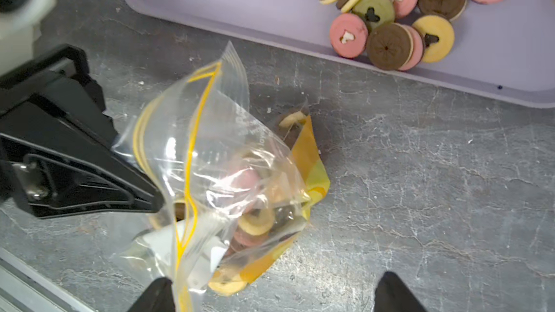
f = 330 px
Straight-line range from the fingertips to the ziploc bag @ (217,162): 7.0 centimeters.
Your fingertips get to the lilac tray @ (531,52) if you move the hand 17.9 centimeters to the right, 2.5 centimeters up and 15.8 centimeters forward.
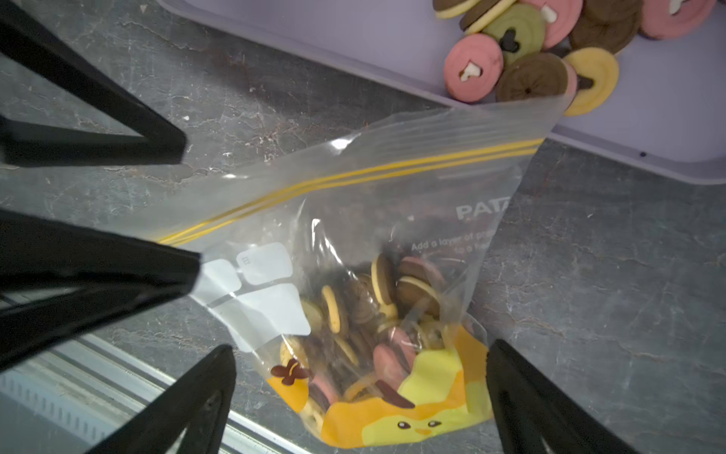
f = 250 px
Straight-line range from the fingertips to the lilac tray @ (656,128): 20.4 centimeters.
